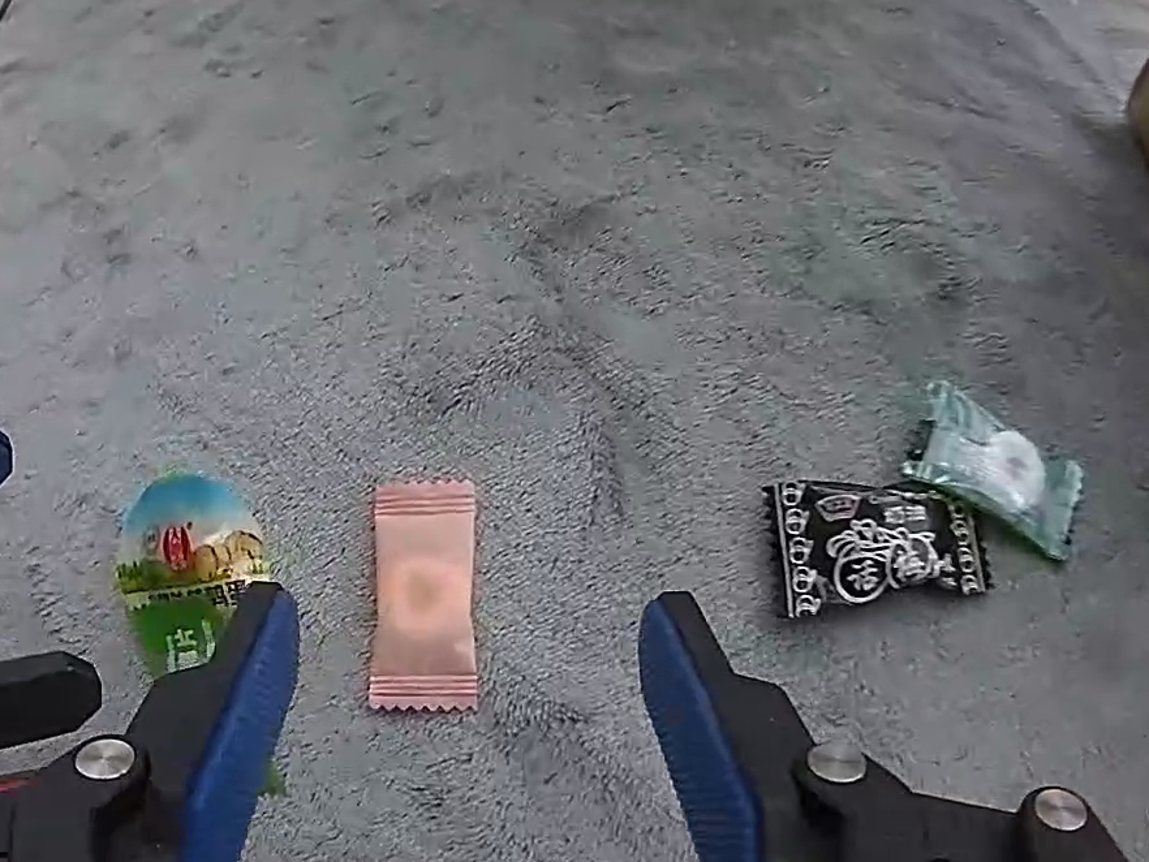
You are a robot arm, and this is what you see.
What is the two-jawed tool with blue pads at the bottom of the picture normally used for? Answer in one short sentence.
It is used to grasp and pick up objects.
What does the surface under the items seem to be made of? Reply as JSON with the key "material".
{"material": "soft, fuzzy fabric"}
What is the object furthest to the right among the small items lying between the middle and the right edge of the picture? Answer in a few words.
A candy in a clear green wrapper
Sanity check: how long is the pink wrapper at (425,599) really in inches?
around 1.9 inches
